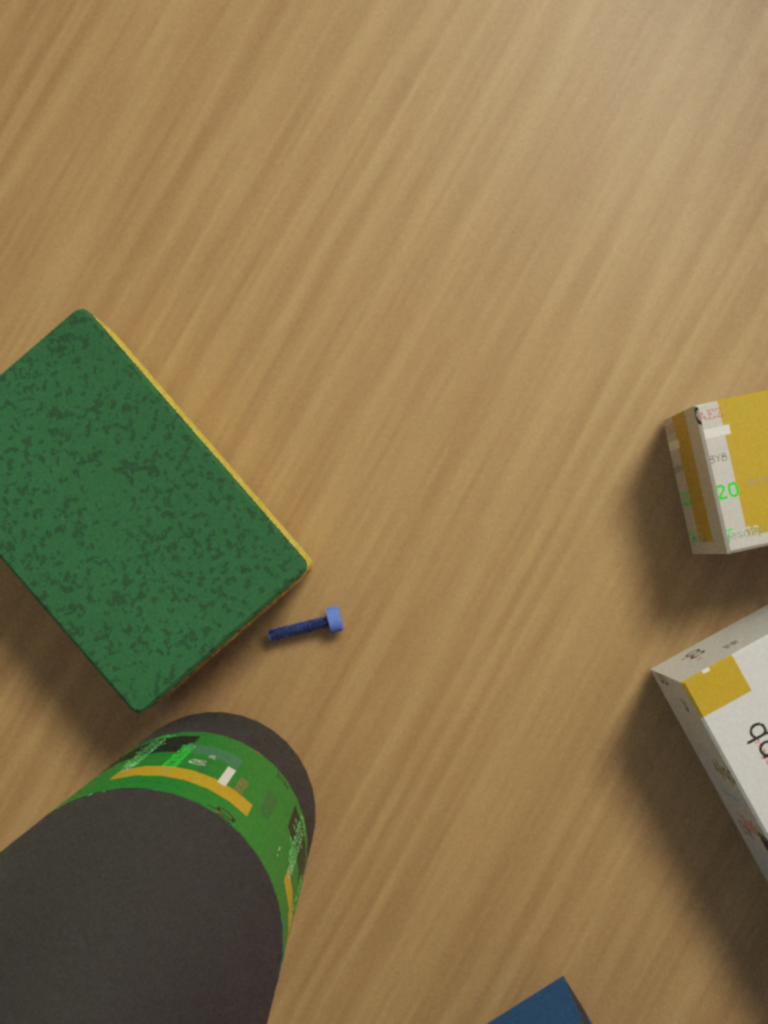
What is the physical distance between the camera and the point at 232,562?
32.1 centimetres

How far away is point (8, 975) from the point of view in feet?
0.569

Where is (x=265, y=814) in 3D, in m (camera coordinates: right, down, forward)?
(-0.026, 0.068, 0.265)

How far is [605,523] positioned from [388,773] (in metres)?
0.098

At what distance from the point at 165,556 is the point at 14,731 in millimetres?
79

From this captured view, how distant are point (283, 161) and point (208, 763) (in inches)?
7.24

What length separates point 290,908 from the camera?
0.835ft

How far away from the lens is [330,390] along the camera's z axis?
0.355m

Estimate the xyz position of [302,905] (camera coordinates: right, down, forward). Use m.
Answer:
(-0.024, 0.116, 0.350)

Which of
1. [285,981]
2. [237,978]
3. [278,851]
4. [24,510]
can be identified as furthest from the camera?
[285,981]

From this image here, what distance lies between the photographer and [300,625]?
0.348m

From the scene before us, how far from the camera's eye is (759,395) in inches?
12.53

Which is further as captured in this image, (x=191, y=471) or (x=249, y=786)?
(x=191, y=471)

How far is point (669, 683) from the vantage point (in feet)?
1.092

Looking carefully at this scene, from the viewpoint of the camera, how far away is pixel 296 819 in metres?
0.297

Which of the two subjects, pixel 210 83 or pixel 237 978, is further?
pixel 210 83

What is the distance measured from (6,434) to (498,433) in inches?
5.53

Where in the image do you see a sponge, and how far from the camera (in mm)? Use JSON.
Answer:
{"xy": [129, 515], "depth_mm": 321}
